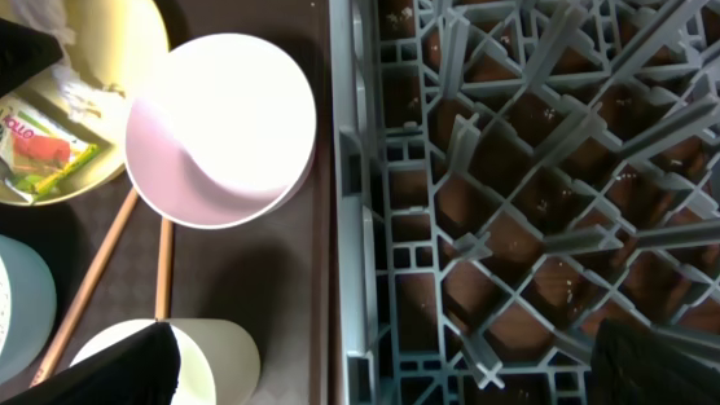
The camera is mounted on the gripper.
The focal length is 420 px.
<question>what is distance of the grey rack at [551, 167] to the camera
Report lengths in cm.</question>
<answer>~24.8 cm</answer>
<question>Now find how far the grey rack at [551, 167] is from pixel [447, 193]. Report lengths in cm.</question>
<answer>~6.4 cm</answer>
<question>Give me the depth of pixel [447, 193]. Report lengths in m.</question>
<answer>~0.266 m</answer>
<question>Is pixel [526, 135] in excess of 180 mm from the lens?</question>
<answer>yes</answer>
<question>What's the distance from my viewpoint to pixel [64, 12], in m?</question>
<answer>~0.324 m</answer>
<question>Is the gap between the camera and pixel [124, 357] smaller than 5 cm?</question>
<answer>no</answer>
